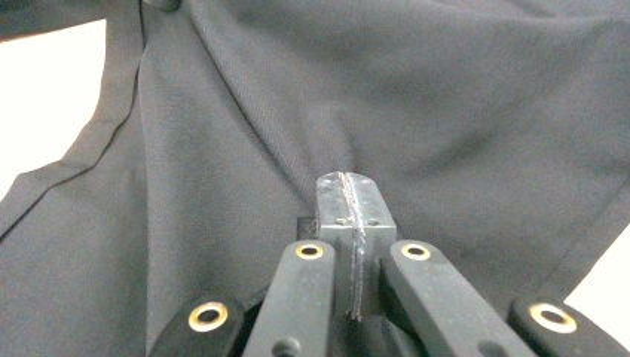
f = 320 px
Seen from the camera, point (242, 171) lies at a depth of 16.1 centimetres.
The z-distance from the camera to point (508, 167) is 14.8 centimetres.
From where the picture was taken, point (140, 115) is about 18.1 centimetres away.
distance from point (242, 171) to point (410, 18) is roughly 12.1 centimetres
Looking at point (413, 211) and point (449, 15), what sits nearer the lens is point (413, 211).
